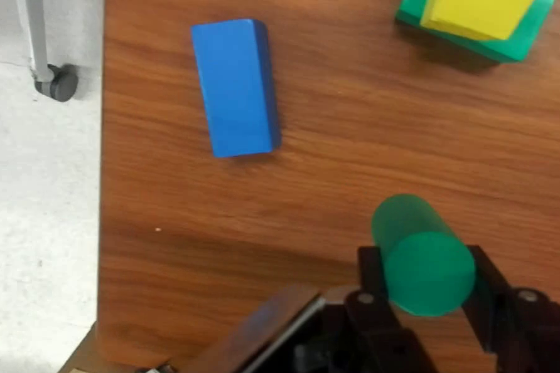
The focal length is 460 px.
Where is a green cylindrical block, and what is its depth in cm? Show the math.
Position in the image: (427, 261)
Opposite edges: (383, 264), (463, 243)
Size in pixels = sqrt((463 - 383)^2 + (264 - 243)^2) = 83 px
Physical size: about 2.5 cm
Depth = focal length * physical size / size in pixels = 460 * 2.5 / 83 = 13.9 cm
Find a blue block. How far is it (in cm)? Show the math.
Position in the image: (230, 42)
Opposite edges: (202, 92), (272, 83)
Size in pixels = sqrt((272 - 202)^2 + (92 - 83)^2) = 71 px
Physical size: about 3.2 cm
Depth = focal length * physical size / size in pixels = 460 * 3.2 / 71 = 20.7 cm
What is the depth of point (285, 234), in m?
0.259
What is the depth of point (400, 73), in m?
0.229
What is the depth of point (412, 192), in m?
0.248
